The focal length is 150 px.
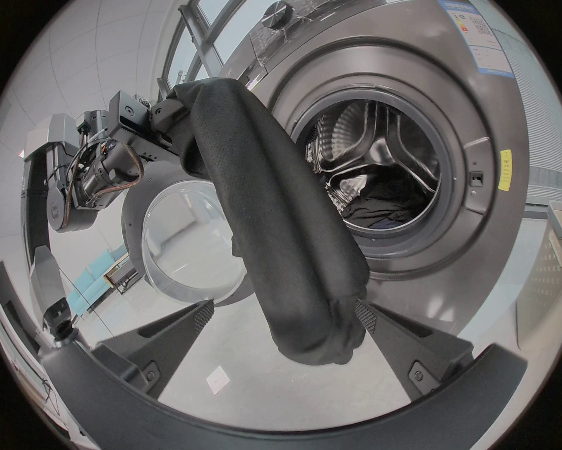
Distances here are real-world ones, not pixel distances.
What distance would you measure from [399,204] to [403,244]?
0.136 metres

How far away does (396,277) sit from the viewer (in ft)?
0.893

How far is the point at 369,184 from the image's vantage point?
18.54 inches

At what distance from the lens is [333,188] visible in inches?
23.20

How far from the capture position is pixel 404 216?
0.304 metres

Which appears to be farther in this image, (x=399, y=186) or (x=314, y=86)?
(x=399, y=186)

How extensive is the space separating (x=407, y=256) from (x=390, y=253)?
3.5 centimetres

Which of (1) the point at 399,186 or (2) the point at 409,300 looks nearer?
(2) the point at 409,300

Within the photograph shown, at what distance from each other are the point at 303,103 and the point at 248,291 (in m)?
0.459

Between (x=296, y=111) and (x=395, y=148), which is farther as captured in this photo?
(x=395, y=148)

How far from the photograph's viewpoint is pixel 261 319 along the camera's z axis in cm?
60.6

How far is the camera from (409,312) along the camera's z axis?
0.936ft

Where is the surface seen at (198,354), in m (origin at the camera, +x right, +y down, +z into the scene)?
(-0.381, 0.601, 0.516)

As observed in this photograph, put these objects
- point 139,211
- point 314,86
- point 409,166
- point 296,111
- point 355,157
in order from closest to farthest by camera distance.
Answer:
point 314,86 → point 296,111 → point 139,211 → point 409,166 → point 355,157

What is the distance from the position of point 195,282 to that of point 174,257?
8.6 centimetres

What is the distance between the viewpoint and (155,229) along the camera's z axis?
0.302 metres

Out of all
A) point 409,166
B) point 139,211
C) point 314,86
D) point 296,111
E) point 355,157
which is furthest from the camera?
point 355,157

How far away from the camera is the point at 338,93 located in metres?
0.170

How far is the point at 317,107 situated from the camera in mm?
203

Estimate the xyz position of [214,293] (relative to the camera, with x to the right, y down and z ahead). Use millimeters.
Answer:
(-178, 184, 368)

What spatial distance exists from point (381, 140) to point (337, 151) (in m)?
0.163

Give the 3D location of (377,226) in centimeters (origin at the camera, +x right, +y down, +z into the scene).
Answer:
(24.8, 0.5, 35.1)

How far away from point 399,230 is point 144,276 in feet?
2.124
